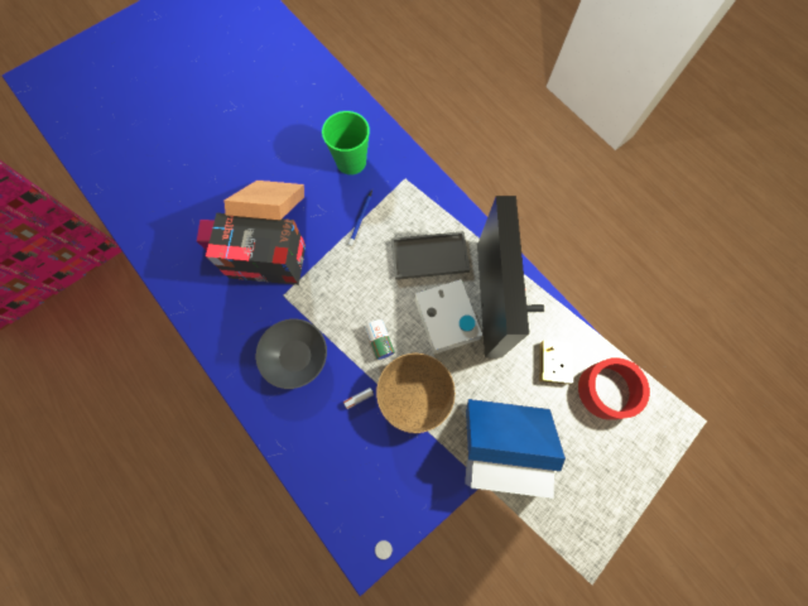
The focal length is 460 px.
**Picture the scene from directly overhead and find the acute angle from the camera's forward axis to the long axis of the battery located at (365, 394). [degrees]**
roughly 61°

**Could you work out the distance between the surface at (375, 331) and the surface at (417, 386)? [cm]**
roughly 11.8 cm

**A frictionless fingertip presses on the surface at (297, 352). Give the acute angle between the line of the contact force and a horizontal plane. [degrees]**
roughly 90°

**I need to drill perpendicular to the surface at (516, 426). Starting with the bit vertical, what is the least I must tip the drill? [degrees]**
roughly 46°

